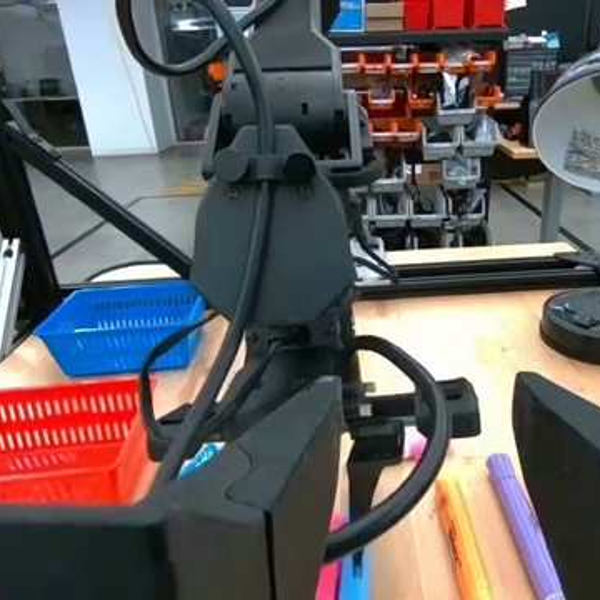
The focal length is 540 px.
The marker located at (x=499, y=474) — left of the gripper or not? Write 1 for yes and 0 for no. 0
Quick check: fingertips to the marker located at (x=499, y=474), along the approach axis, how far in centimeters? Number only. 21.6
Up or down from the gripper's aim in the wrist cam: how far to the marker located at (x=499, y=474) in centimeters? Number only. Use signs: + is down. 19.1
